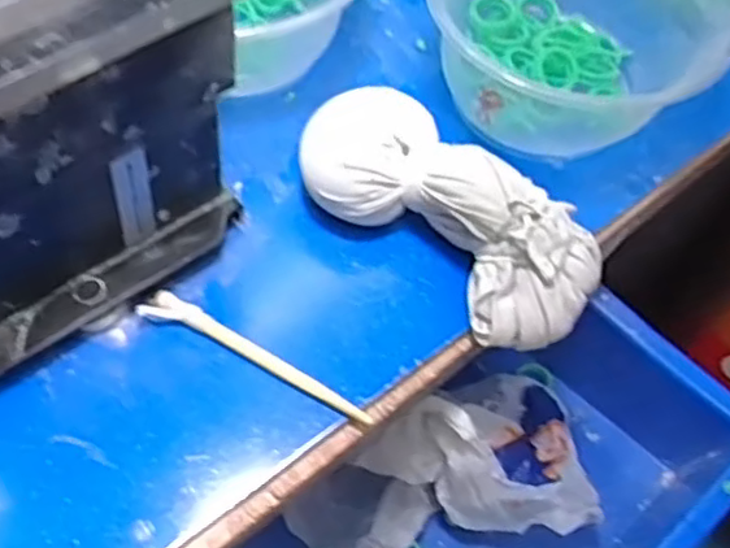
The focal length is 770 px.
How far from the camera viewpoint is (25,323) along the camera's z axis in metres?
0.294

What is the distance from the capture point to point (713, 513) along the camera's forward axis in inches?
14.96

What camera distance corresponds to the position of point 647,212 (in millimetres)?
407

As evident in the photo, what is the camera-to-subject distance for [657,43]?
0.410 metres

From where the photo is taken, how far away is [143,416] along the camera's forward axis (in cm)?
29.4

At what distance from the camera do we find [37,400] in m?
0.293

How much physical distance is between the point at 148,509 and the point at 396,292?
14.1cm

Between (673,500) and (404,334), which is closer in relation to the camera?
(404,334)

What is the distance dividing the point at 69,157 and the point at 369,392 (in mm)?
147

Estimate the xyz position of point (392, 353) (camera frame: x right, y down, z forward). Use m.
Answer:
(0.011, 0.034, 0.325)

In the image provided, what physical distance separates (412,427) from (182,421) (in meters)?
0.129

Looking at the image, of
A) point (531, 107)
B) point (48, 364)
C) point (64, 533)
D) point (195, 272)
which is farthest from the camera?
point (531, 107)

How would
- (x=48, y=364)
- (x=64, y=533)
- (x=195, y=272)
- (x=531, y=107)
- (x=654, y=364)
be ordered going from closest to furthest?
1. (x=64, y=533)
2. (x=48, y=364)
3. (x=195, y=272)
4. (x=531, y=107)
5. (x=654, y=364)

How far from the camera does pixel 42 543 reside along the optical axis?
0.854ft

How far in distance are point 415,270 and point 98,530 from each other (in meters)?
0.175

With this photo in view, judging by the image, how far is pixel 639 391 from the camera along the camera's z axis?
0.445 metres

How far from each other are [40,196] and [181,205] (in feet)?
0.239

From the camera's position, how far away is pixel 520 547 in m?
0.435

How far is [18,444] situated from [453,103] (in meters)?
0.263

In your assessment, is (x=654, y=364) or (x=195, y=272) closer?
(x=195, y=272)

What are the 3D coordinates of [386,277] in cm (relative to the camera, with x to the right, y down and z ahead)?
(0.9, 0.2, 34.6)

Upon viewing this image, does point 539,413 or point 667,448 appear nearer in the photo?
point 539,413

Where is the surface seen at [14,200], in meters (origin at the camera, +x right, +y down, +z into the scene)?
(-0.119, -0.025, 0.254)
